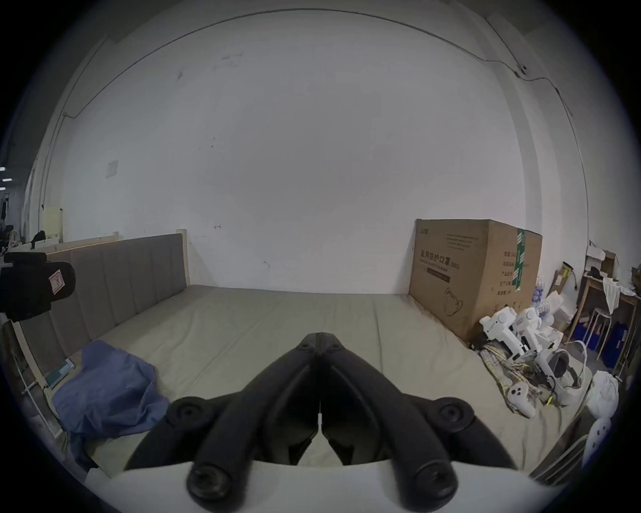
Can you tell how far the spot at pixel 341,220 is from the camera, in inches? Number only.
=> 42.7
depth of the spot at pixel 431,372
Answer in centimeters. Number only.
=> 44.2
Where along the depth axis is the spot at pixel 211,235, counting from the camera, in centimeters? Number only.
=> 108.3
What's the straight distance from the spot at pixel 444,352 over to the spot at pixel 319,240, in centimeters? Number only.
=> 85.1
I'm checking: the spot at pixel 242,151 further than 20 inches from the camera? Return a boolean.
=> true
